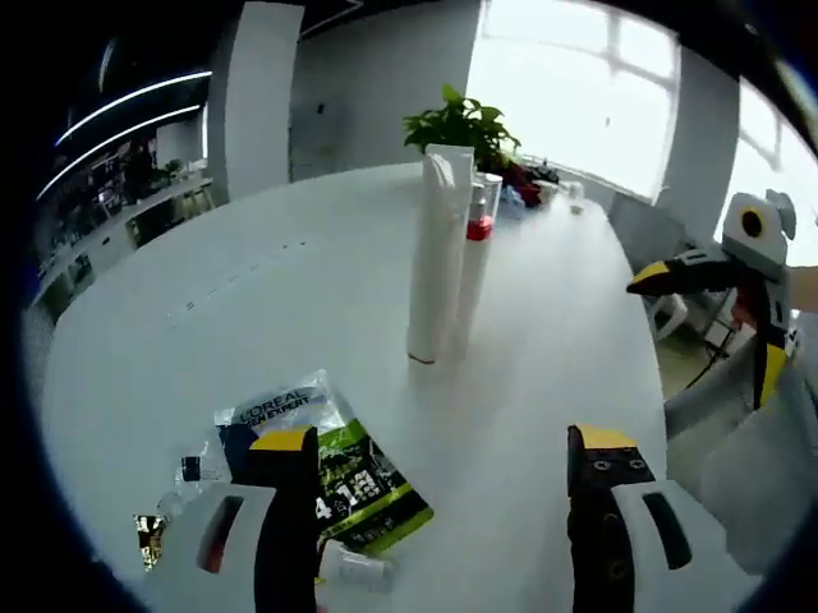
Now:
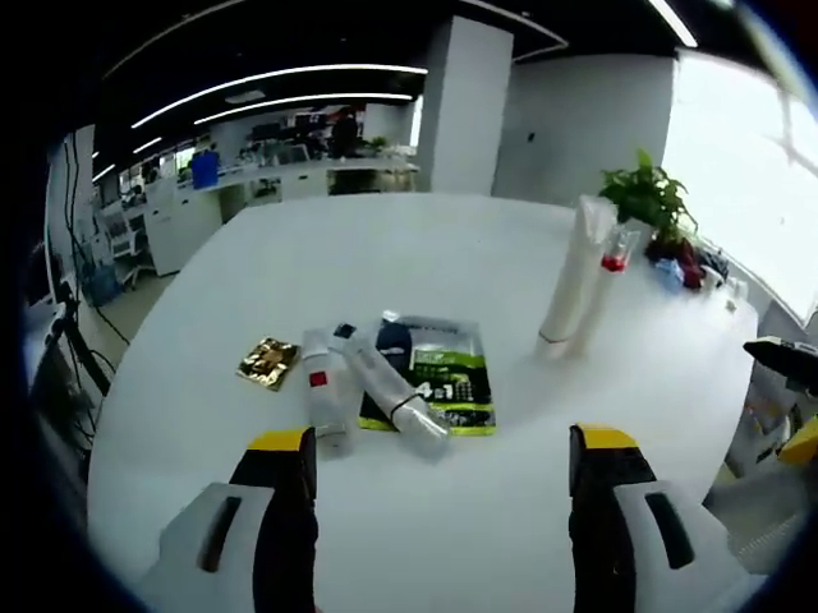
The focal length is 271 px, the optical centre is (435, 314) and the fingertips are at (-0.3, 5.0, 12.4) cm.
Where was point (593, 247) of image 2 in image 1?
[452, 217]
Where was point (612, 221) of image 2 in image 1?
[470, 177]
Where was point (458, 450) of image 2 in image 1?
[404, 558]
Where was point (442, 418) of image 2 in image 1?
[366, 541]
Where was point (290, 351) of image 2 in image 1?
[159, 529]
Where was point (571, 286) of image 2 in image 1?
[435, 278]
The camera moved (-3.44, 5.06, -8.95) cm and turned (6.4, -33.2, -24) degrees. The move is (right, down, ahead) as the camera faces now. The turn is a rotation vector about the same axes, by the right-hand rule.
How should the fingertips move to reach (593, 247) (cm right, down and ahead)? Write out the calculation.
Same point in image 1: (452, 217)
Lens distortion: too large to triangulate
Estimated depth ≈ 21.1 cm
Right of the camera ≈ 14.3 cm
Down from the camera ≈ -6.1 cm
From the fingertips = (right, down, depth) - fingertips = (14.3, -6.1, 21.1) - (-0.3, 5.0, 12.4) = (14.6, -11.1, 8.7) cm
Between the fingers? no
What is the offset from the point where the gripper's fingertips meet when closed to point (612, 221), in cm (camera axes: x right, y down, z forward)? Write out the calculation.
Same point in image 1: (470, 177)
Lens distortion: too large to triangulate
Estimated depth ≈ 20.9 cm
Right of the camera ≈ 17.0 cm
Down from the camera ≈ -8.9 cm
From the fingertips = (right, down, depth) - fingertips = (17.0, -8.9, 20.9) - (-0.3, 5.0, 12.4) = (17.3, -13.9, 8.5) cm
Between the fingers? no
